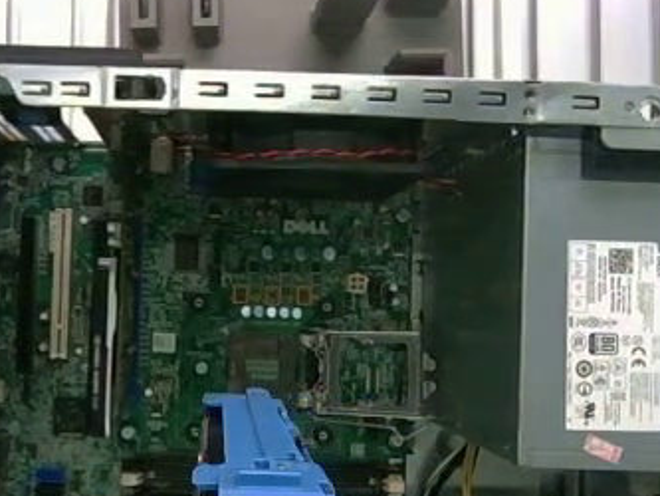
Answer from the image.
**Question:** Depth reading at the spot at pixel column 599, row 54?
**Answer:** 52.3cm

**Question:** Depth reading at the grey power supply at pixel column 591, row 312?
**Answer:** 33.9cm

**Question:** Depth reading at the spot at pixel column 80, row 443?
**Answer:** 43.5cm

